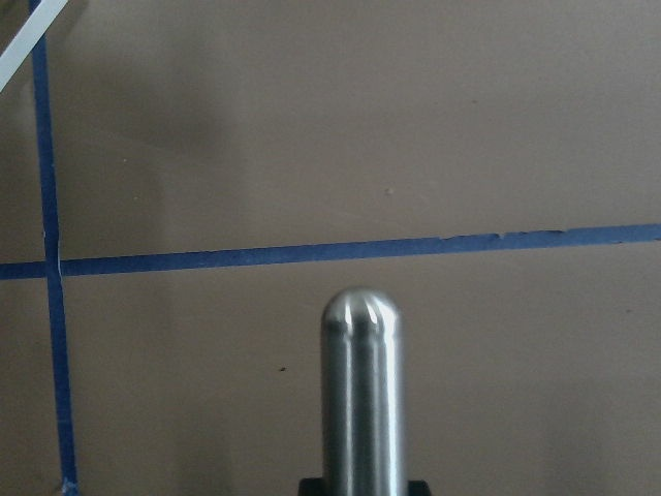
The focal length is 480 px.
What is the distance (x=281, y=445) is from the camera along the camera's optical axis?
279 mm

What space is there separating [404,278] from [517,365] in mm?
81

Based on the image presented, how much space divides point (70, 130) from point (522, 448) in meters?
0.326

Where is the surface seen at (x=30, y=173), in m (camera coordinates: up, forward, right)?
(0.048, 0.293, -0.184)

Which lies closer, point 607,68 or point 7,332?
point 607,68

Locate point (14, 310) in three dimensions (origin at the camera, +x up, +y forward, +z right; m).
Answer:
(-0.037, 0.294, -0.194)

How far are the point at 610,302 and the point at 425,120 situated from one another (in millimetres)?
147

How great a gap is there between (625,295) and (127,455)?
0.997 feet

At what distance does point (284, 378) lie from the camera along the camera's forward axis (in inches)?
11.04

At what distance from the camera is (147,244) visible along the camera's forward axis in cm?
28.8

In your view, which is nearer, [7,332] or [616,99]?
[616,99]

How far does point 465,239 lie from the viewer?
0.904ft

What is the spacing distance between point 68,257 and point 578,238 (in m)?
0.300

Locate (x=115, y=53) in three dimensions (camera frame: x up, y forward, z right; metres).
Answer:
(0.120, 0.290, -0.131)

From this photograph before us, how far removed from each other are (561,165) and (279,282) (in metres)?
0.175

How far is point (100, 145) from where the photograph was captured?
290 mm

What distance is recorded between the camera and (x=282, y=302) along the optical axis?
11.10 inches

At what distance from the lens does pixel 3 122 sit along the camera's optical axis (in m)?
0.295

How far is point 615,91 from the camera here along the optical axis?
0.270 m

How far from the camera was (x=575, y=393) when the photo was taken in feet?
0.889
